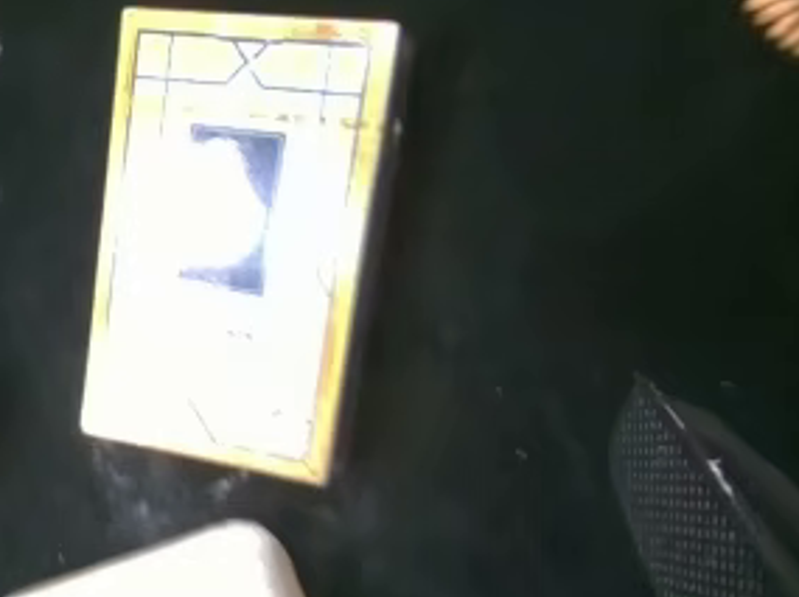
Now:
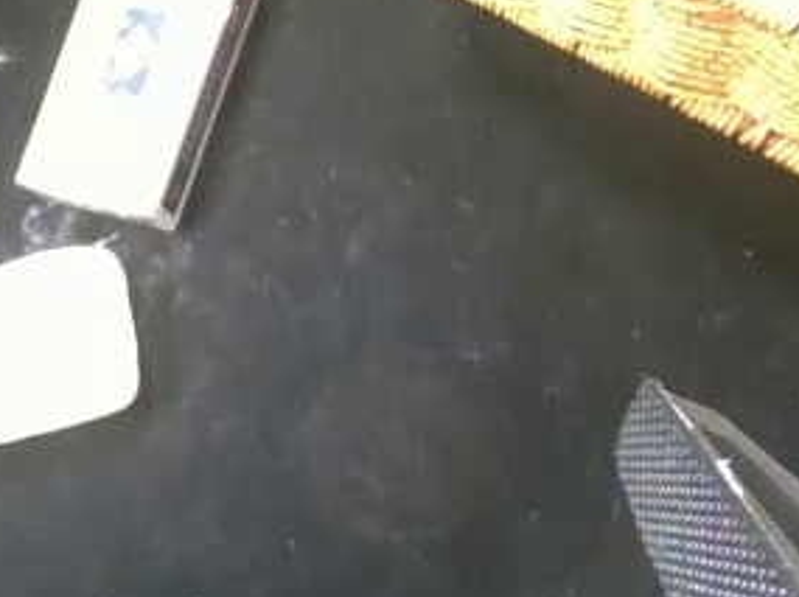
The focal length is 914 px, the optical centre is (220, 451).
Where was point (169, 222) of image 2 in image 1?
[333, 471]
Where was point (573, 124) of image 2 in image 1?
out of view
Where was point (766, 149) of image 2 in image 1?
out of view
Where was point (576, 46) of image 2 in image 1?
out of view
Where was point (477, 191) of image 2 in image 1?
out of view
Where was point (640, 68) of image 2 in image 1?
out of view
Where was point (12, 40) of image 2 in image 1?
out of view
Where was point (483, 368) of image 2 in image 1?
out of view
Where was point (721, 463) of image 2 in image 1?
on the gripper
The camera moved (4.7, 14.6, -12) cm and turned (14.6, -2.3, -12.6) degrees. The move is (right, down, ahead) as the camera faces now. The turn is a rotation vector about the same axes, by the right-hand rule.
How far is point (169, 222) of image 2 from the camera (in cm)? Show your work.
In image 1: (333, 471)
Lens distortion: small
Without the rotation = (333, 471) rotated by (-14.6, 2.3, 12.6) degrees = (342, 740)
Disparity in y = 740 − 222 = 518 px
Pixels from centre = 740 − 451 = 289 px
Depth = (focal length × move down − pixels from centre × move ahead) / disparity = (914 × 14.6 − 289 × (-12)) / 518 = (13344.4 − (-3468)) / 518 = 16812.4 / 518 = 32.5 cm
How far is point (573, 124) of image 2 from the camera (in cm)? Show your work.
In image 1: out of view, so can't triangulate
Depth ≈ 28.0 cm
